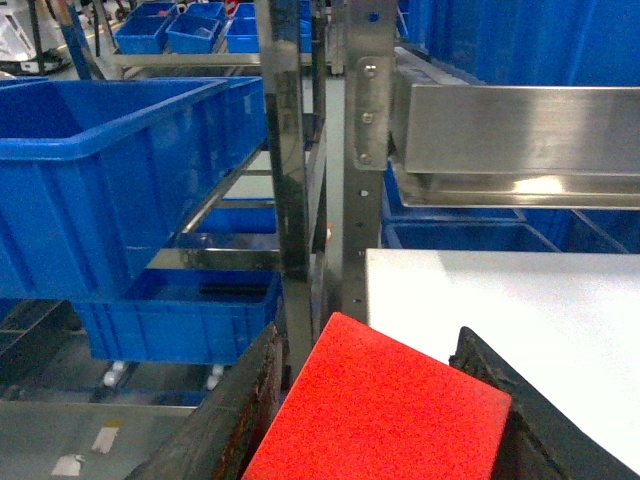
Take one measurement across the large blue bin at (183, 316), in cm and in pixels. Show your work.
Real size ≈ 40.7 cm
Opposite edges: (78, 314), (273, 319)
Size in the image = √((273 − 78)² + (319 − 314)²) = 195 px
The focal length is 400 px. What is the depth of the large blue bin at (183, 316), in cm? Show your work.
Depth = focal length × real size ÷ size in the image = 400 × 40.7 ÷ 195 = 83.5 cm
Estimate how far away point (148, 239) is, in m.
0.487
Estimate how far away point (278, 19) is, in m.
0.380
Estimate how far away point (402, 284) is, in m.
0.403
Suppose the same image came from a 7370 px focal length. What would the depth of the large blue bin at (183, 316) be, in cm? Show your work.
Depth = focal length × real size ÷ size in the image = 7370 × 40.7 ÷ 195 = 1538.3 cm
